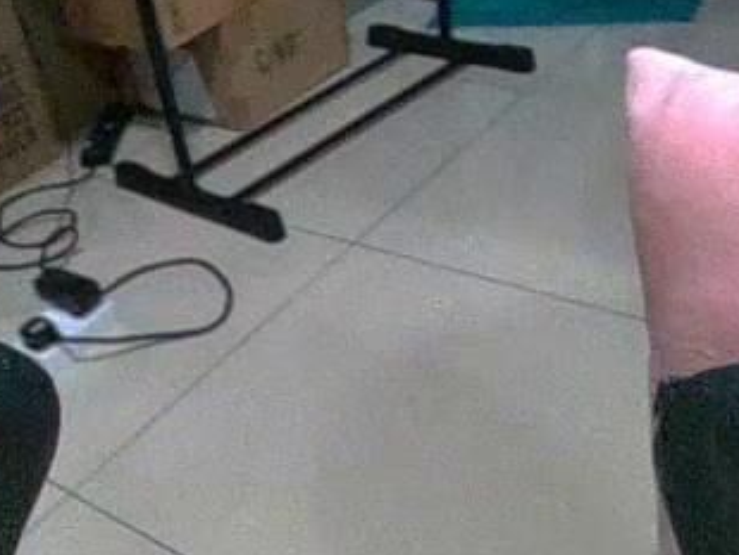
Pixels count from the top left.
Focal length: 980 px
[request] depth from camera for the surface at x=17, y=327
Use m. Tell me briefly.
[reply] Looks like 1.29 m.
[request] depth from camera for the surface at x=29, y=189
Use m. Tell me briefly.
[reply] Looks like 1.60 m.
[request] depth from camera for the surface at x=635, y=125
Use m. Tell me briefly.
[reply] Looks like 0.39 m.
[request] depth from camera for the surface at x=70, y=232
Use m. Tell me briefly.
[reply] Looks like 1.47 m.
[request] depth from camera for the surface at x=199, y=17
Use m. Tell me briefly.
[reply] Looks like 1.53 m.
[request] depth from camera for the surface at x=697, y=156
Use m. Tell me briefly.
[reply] Looks like 0.36 m.
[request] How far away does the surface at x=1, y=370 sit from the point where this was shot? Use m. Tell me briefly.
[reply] Roughly 0.09 m.
